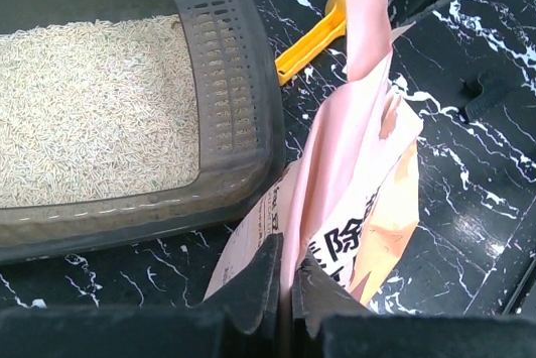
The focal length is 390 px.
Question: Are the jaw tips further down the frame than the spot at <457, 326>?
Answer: no

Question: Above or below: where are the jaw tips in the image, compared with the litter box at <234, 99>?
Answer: below

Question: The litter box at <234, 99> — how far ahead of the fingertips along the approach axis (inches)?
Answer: 7.8

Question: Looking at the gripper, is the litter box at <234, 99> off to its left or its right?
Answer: left

